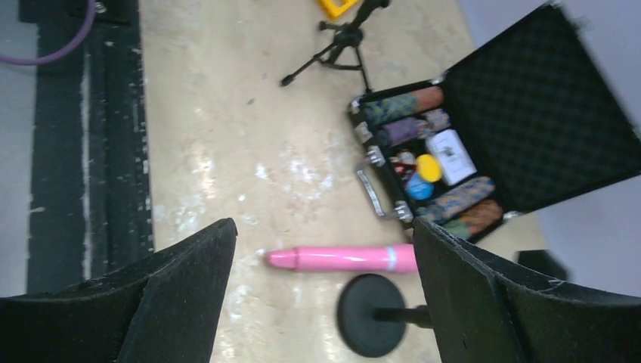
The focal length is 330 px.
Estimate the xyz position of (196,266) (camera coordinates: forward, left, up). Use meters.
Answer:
(0.110, 0.044, -0.027)

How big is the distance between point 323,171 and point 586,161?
42.2 centimetres

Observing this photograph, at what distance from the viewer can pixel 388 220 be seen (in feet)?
1.710

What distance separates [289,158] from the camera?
1.596ft

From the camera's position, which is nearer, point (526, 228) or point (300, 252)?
point (300, 252)

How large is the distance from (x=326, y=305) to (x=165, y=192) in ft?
0.832

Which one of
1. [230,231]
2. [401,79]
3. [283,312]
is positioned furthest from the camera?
[401,79]

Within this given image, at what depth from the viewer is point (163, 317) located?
9.0 cm

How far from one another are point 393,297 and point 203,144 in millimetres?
338

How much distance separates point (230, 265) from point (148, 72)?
40.5 centimetres

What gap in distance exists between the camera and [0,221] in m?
0.326

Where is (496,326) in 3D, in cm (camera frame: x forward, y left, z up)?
(7.9, -4.1, -3.4)

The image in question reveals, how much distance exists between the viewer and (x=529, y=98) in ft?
1.816

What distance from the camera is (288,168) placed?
481mm

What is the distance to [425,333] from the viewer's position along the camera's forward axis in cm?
48.5

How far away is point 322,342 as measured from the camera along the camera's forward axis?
0.422 meters

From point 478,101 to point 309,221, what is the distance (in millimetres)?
392

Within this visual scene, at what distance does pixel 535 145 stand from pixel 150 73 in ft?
2.024

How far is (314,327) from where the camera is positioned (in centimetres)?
42.4

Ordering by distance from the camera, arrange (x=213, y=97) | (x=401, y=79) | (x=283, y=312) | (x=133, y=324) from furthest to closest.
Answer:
(x=401, y=79), (x=213, y=97), (x=283, y=312), (x=133, y=324)

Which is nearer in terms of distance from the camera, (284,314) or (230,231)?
(230,231)

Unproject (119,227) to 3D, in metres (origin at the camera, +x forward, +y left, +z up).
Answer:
(0.368, 0.234, -0.047)

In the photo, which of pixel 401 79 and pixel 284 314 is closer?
pixel 284 314
